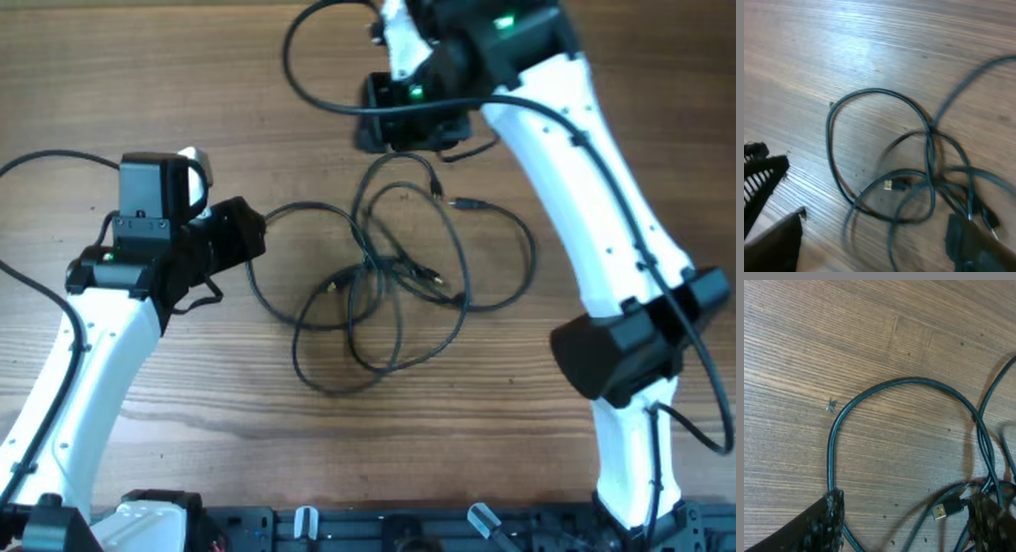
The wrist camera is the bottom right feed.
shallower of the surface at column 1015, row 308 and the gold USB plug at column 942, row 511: the gold USB plug at column 942, row 511
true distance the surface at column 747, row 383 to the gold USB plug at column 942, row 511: 8.0 inches
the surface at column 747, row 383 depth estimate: 7.7 inches
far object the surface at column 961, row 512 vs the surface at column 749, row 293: the surface at column 961, row 512
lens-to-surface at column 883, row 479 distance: 8.8 inches
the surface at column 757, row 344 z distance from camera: 7.7 inches
